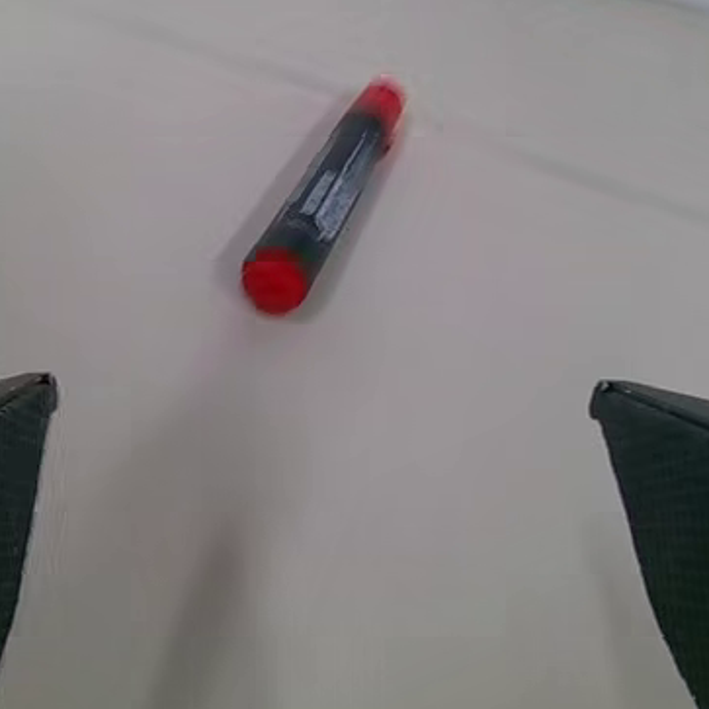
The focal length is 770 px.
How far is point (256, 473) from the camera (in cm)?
16.3
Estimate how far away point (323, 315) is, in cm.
20.6
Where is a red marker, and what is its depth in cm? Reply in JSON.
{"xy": [291, 249], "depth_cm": 20.4}
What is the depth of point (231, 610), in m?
0.14
